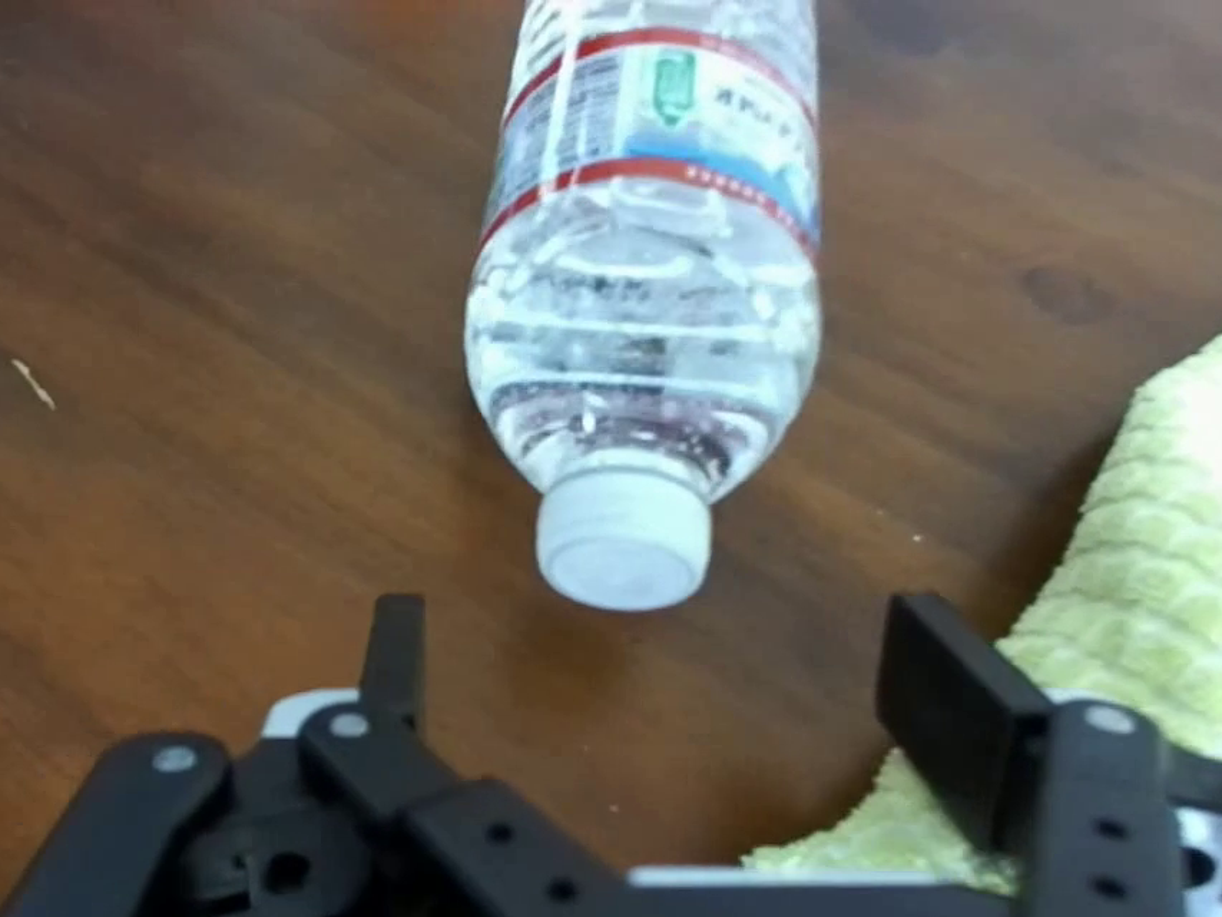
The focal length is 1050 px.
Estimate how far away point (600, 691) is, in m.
0.195
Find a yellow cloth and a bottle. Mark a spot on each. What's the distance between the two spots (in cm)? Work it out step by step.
Yellow cloth: pixel (1199, 618), depth ≈ 16.3 cm
Bottle: pixel (646, 303), depth ≈ 16.5 cm
Gap in the image plane ≈ 9.8 cm
Depth gap = 16.5 - 16.3 = 0.2 cm
Total distance = √(gap in the image plane² + depth gap²) = √(9.8² + 0.2²) = 9.8 cm
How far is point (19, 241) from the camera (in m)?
0.238
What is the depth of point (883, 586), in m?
0.211
